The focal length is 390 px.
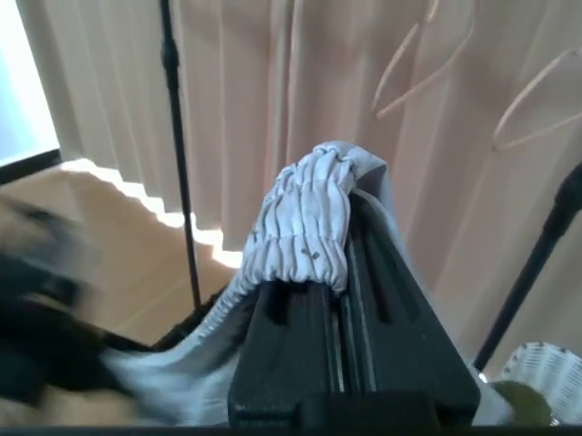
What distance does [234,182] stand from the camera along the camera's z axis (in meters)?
1.268

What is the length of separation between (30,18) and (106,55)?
36.2cm

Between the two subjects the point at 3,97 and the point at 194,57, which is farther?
the point at 3,97

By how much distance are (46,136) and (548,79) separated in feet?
6.408

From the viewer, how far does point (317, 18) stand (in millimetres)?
852

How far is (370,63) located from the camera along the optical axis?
0.845m

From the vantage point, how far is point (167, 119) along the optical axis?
126.8 centimetres

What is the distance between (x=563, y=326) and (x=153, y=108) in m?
1.304

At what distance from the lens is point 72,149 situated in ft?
5.473

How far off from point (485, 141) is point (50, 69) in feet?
4.892

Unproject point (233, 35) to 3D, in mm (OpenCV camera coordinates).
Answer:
(-141, -452, 978)

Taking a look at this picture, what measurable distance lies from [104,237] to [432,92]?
117.6cm

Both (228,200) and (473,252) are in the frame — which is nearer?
(473,252)

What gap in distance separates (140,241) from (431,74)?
3.546ft

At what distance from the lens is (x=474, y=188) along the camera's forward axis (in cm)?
86.5

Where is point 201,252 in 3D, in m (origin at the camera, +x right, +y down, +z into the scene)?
(-0.309, 0.122, 1.387)

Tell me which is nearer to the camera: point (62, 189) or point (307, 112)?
point (307, 112)

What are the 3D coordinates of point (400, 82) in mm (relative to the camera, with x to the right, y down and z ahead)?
(235, -287, 834)

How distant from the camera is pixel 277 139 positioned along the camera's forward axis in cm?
109.4

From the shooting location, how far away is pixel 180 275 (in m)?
1.283

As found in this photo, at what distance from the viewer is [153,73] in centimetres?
119.2
